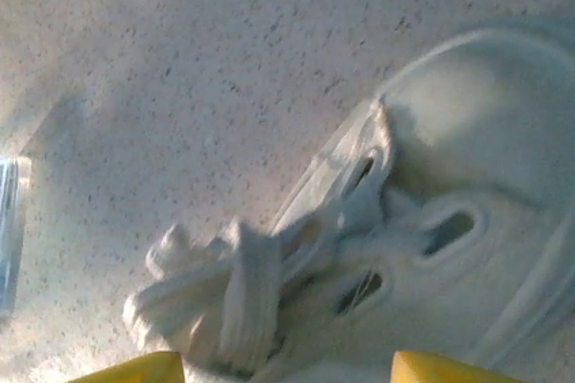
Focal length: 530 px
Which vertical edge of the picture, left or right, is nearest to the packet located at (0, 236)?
left
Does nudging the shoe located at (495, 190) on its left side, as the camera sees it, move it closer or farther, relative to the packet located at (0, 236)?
farther
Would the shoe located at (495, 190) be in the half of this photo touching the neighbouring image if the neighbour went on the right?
yes
